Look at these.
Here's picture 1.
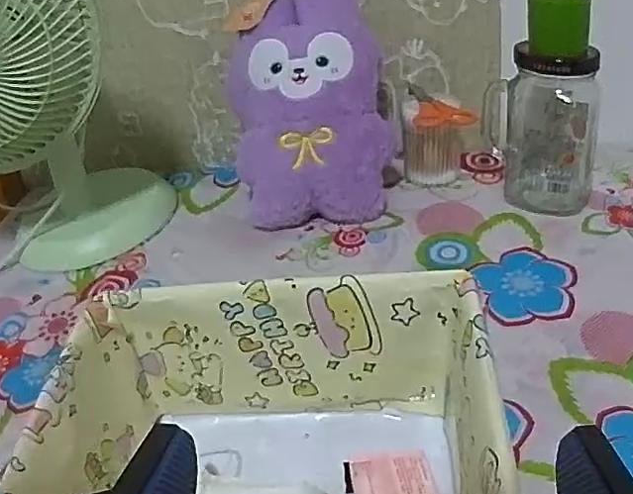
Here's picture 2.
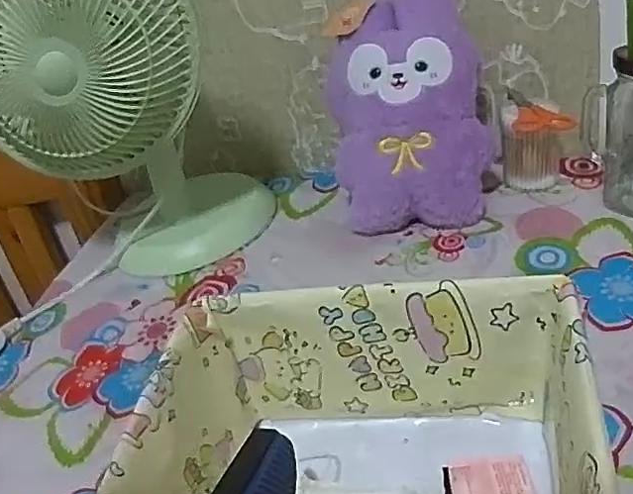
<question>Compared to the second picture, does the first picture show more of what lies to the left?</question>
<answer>No</answer>
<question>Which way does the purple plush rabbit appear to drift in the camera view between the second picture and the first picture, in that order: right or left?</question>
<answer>Left</answer>
